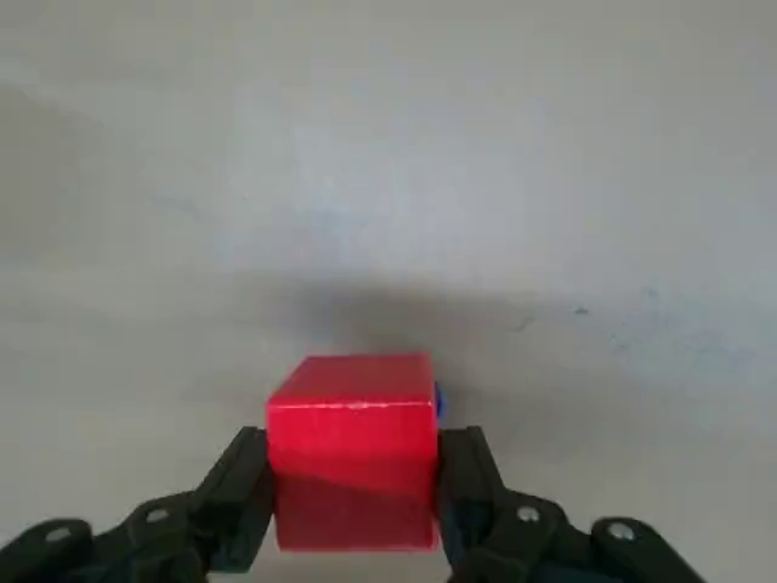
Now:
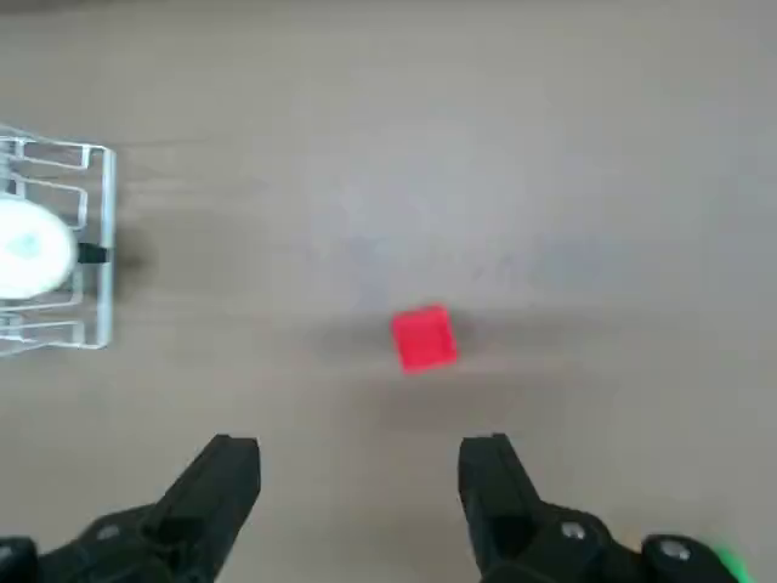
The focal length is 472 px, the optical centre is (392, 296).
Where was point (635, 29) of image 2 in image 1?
out of view
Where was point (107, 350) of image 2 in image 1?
out of view
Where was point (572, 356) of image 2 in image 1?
[655, 510]
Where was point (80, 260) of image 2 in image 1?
out of view
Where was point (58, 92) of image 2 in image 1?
out of view
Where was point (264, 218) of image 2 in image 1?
[136, 131]
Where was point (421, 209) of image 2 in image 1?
[443, 182]
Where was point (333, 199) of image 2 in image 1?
[277, 125]
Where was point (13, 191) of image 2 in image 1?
out of view
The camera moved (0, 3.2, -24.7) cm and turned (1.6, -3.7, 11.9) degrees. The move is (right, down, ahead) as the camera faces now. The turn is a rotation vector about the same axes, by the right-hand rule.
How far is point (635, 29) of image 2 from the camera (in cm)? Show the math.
Same point in image 1: out of view, so can't triangulate
Depth by eye ≈ 47.5 cm
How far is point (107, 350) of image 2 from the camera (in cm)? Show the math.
Same point in image 1: out of view, so can't triangulate
Depth by eye ≈ 54.4 cm
